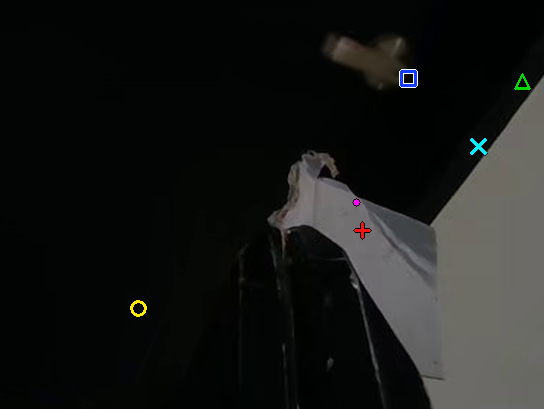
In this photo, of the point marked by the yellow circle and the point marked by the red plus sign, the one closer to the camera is the point marked by the red plus sign.
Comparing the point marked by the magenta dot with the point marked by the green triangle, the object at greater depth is the point marked by the green triangle.
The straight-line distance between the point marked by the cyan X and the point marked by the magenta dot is 58.0 cm.
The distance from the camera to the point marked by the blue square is 74.9 cm.
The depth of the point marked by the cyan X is 67.8 cm.
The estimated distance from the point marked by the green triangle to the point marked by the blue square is 13.7 cm.
